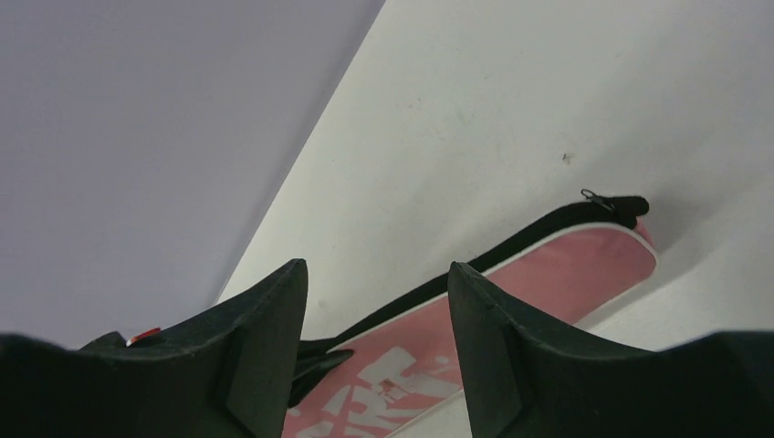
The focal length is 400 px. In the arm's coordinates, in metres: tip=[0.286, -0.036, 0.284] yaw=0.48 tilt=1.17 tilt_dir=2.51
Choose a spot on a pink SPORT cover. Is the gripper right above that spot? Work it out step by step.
Pink SPORT cover: at (592, 260)
Going straight down, the gripper lands at: (571, 262)
Gap right in the image ≈ 0.011 m
Gap up in the image ≈ 0.002 m
Image right, in the arm's axes = (cos(yaw), sin(yaw)) = (cos(0.48), sin(0.48)) = (0.887, 0.462)
Image up, in the arm's axes = (-sin(yaw), cos(yaw)) = (-0.462, 0.887)
Move = gap right × image right + gap up × image up = 0.011 × (0.887, 0.462) + 0.002 × (-0.462, 0.887) = (0.009, 0.007) m
New position = tip + move = (0.286, -0.036) + (0.009, 0.007) = (0.295, -0.029) m
Length of the move = √(0.009² + 0.007²) = 0.011 m
Lined up (within 0.02 m)? 0.011 < 0.02, so yes
